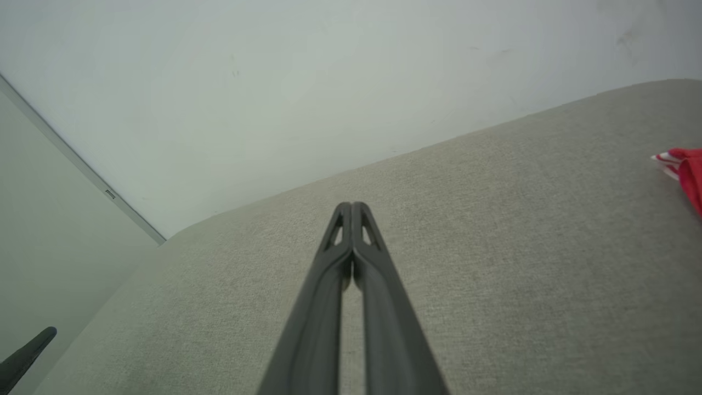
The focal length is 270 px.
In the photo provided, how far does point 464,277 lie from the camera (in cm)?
23.2

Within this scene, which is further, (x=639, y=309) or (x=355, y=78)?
(x=355, y=78)

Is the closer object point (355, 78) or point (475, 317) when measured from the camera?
point (475, 317)

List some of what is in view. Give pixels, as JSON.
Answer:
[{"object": "garment", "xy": [685, 170]}]

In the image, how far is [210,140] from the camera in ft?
2.45

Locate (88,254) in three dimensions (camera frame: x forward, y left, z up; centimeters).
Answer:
(85.3, 86.8, -20.2)

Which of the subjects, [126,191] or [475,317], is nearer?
[475,317]

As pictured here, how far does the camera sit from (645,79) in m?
0.48

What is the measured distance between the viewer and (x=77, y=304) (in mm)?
792

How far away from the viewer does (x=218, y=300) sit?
1.165 ft

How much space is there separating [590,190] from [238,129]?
722 mm

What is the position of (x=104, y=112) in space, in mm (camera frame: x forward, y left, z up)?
(763, 724, 240)

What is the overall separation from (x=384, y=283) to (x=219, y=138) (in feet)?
2.58

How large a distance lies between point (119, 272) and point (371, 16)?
1132 millimetres

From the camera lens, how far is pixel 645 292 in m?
0.17

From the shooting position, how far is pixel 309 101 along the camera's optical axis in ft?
2.07

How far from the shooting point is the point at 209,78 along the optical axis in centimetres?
64.4

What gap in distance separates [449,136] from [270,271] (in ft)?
1.61
